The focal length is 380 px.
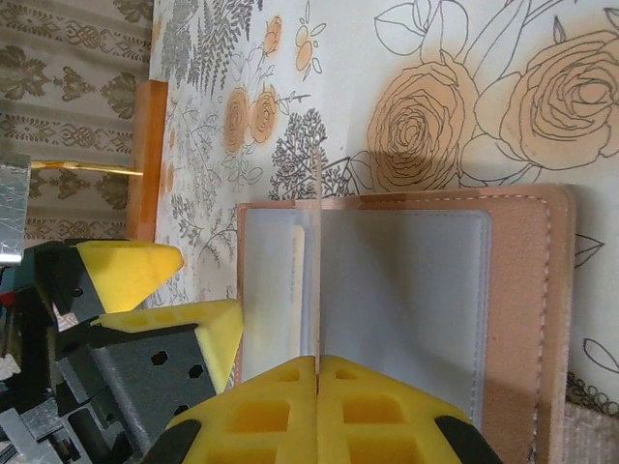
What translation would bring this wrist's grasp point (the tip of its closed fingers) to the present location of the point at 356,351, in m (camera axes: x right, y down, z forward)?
(0.013, 0.003, 0.027)

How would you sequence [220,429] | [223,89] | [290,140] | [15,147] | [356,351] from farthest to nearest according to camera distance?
1. [15,147]
2. [223,89]
3. [290,140]
4. [356,351]
5. [220,429]

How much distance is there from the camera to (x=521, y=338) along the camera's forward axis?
7.6 centimetres

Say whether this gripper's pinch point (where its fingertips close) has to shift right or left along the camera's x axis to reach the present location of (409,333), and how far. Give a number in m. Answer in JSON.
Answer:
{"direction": "right", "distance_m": 0.025}

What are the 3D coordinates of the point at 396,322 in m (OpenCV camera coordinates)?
(0.024, 0.026, 0.106)

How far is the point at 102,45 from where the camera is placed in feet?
1.791

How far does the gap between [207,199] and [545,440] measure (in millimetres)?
239

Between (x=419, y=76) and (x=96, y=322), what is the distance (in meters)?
0.143

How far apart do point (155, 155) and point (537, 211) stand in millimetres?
413

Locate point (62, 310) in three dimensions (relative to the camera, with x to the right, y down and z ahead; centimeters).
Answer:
(-15.0, 4.8, 22.5)

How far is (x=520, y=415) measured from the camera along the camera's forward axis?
76mm

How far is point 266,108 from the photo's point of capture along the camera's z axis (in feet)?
0.627

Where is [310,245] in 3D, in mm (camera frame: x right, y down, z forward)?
(-1, 5, 142)

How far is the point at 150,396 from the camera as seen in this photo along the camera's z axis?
0.142m

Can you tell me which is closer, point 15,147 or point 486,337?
point 486,337

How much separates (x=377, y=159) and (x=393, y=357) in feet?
0.198

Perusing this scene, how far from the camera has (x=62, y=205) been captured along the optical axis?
558 millimetres

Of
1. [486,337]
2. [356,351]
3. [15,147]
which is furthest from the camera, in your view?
[15,147]

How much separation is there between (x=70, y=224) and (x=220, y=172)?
1.452ft

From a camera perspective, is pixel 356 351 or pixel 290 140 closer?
pixel 356 351

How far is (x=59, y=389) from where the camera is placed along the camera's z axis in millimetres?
142

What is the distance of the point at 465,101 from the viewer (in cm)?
9.4

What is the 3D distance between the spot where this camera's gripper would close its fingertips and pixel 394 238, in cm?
4.3

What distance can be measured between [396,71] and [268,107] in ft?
0.297

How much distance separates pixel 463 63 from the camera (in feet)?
0.309

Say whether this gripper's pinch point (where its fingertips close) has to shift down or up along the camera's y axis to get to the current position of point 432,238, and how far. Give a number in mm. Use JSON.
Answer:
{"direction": "up", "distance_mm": 34}

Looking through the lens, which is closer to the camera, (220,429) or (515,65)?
(220,429)
